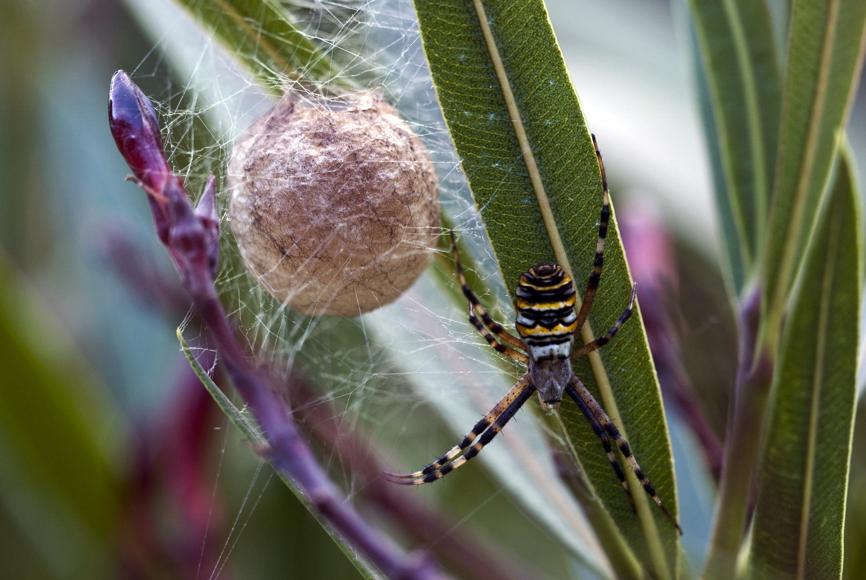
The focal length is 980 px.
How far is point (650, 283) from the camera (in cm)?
12.4
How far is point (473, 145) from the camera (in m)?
0.093
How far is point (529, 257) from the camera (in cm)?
9.6
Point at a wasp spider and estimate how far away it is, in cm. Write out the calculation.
Position in the image: (542, 360)
Edge pixels: (445, 475), (594, 135)
Apparent size = sqrt((594 - 445)**2 + (475 - 135)**2) = 371 px
Real size ~ 4.1 cm
Distance = focal length * real size / apparent size = 980 * 4.1 / 371 = 10.8 cm
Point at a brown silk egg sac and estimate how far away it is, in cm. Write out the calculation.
Position in the image: (334, 204)
Edge pixels: (291, 97), (372, 308)
Apparent size = sqrt((372 - 291)**2 + (308 - 97)**2) = 226 px
Real size ~ 2.3 cm
Distance = focal length * real size / apparent size = 980 * 2.3 / 226 = 10.0 cm
